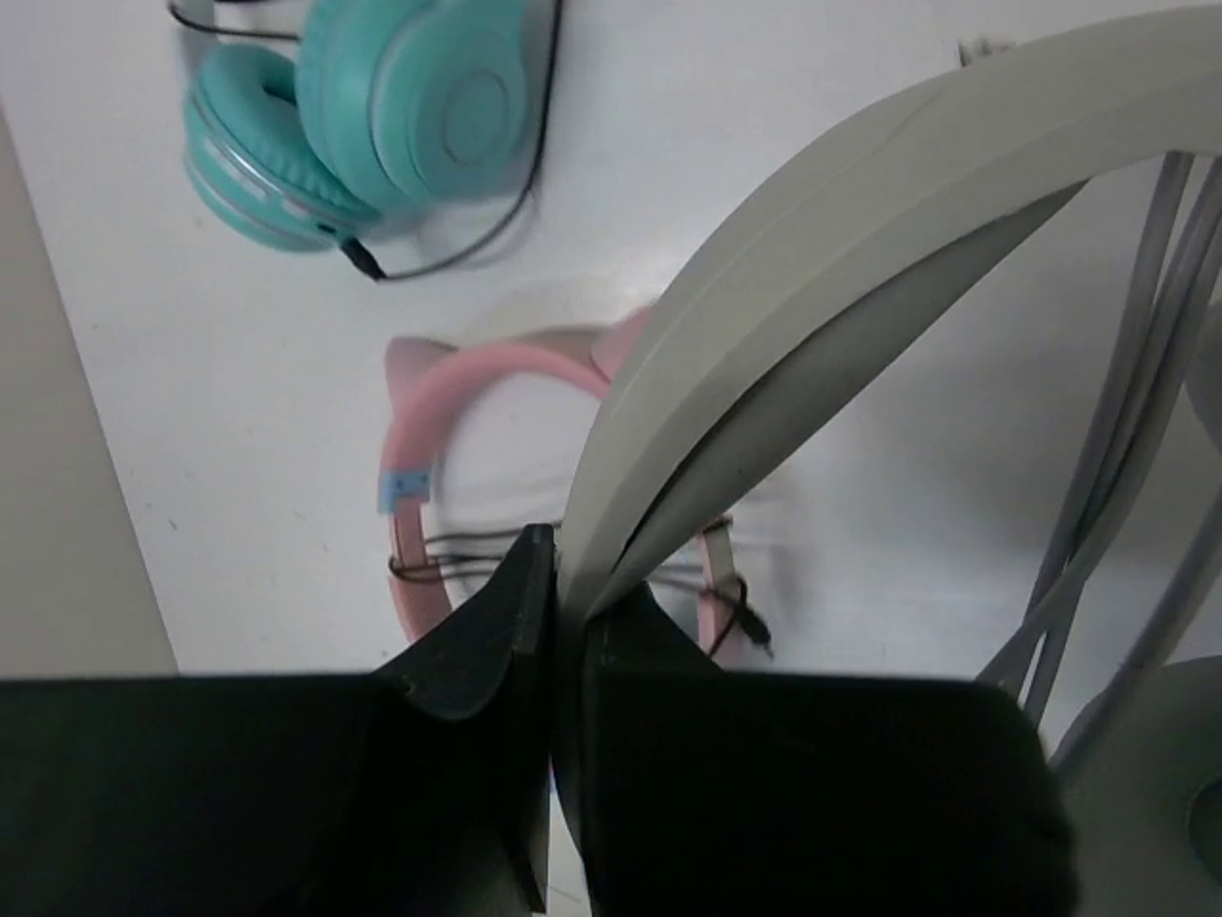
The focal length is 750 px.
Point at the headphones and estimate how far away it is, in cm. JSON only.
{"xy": [396, 115], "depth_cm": 24.7}
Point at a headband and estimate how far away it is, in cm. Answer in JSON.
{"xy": [434, 381], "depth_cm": 31.5}
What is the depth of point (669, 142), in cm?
27.8
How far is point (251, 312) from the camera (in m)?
0.40
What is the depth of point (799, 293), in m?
0.08
